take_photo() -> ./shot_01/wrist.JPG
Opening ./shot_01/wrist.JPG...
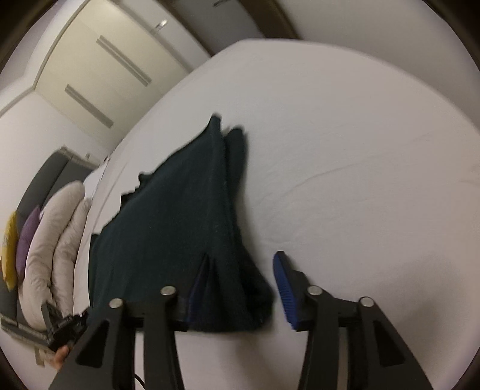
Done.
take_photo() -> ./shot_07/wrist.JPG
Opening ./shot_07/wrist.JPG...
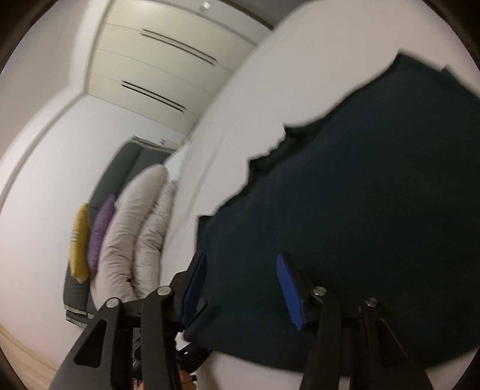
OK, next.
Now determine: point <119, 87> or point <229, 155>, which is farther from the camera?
Point <119, 87>

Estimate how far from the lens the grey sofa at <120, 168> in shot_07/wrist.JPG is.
About 142.0 centimeters

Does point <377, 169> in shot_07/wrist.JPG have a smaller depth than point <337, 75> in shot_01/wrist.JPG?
Yes

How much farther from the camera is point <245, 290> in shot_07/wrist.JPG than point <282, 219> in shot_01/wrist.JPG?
6.5 centimeters

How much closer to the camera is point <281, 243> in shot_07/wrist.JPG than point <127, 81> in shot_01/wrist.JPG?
118.7 centimeters

